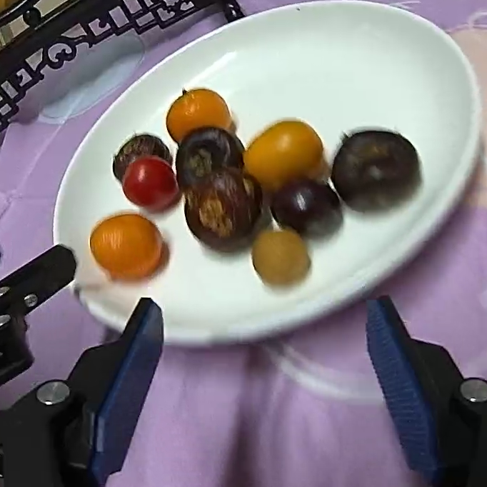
From the camera's view, which side of the small tan fruit at column 281, row 255 faces away from the red tomato at column 151, row 183, right or left, so a sideways reach there won't hit the red tomato at column 151, row 183?
=> right
If the photo were rotated 90 degrees clockwise, would the red tomato at column 151, row 183 appear below or above the small tan fruit at column 281, row 255?
=> above
Would the white oval plate at column 345, row 36 mostly fit inside a crop of the image's right half?
=> yes
Suppose the white oval plate at column 345, row 36 gets flicked horizontally so it crosses the whole picture before leaving. Does it go left or right?
=> left
